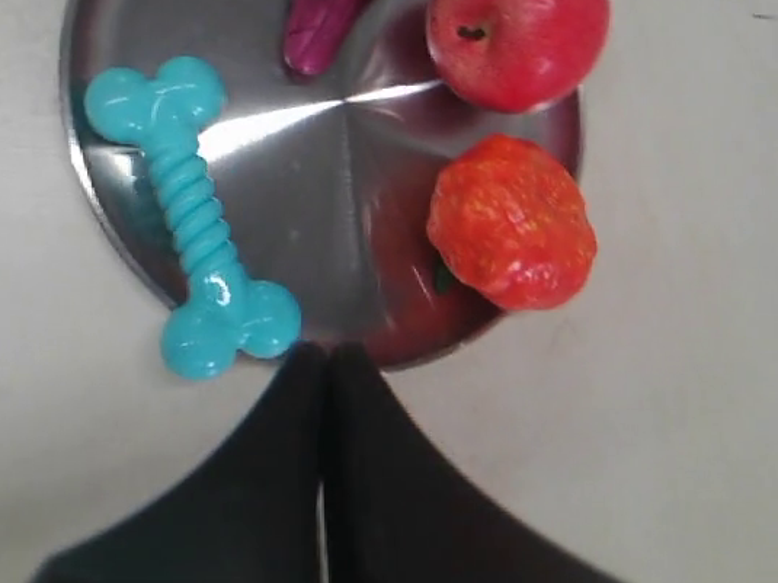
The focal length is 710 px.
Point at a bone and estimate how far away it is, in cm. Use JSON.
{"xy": [191, 218], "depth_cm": 29.4}
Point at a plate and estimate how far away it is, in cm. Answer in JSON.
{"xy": [327, 188], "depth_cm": 35.0}
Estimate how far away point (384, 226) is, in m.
0.36
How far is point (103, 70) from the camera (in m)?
0.32
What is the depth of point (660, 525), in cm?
39.4
